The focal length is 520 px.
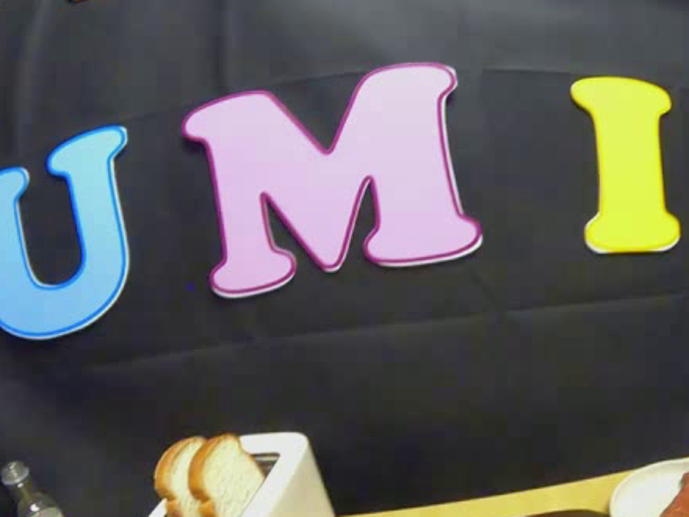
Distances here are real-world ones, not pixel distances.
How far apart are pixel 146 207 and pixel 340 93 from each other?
0.302 metres

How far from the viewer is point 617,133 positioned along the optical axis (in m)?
0.637

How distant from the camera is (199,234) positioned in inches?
25.55

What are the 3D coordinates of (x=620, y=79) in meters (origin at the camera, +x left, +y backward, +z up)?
(-0.384, -0.636, 0.339)

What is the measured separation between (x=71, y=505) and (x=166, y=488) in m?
0.485

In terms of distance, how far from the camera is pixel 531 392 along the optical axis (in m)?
0.642

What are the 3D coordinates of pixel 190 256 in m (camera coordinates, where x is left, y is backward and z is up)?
(0.205, -0.650, 0.012)

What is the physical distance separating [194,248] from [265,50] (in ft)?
1.054

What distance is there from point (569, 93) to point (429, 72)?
19.8 centimetres

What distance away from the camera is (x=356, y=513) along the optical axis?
2.134 ft

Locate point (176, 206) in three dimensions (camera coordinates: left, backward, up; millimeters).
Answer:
(225, -648, 90)

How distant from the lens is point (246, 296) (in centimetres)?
65.0

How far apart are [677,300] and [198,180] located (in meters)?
0.710

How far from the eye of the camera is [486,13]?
64.1 cm

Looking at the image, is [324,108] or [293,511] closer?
[293,511]

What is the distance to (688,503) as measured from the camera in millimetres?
381

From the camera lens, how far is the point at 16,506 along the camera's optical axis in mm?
477

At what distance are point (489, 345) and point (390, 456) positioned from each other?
0.744 feet

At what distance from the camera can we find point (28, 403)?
0.658 m
